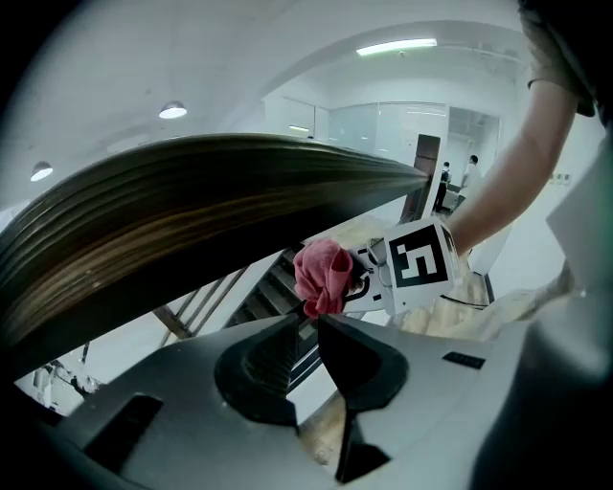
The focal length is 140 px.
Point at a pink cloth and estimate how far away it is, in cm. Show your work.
Position in the image: (324, 264)
Opposite edges: (296, 278), (350, 278)
Span in pixels = 350 - 296 = 54 px
Physical span ≈ 8.2 cm
Depth = focal length × physical span / span in pixels = 140 × 8.2 / 54 = 21.3 cm
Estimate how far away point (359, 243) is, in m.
2.097
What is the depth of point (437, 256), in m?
0.102
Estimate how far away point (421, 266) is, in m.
0.113
